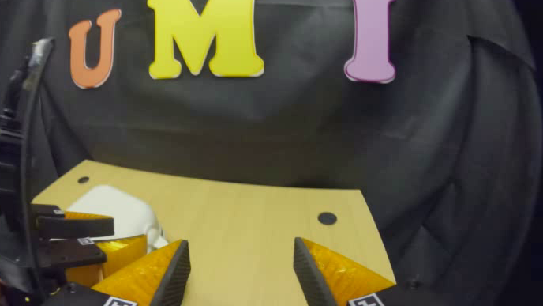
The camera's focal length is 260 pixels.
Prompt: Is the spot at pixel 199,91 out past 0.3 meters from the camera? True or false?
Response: True

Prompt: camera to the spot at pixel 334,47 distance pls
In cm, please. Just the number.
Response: 64.4

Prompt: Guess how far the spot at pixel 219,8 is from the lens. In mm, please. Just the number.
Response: 633

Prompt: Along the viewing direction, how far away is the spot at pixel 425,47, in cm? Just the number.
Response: 65.0

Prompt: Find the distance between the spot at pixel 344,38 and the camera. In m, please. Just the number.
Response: 0.633

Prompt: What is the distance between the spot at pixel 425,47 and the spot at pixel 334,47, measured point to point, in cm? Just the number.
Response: 31.9

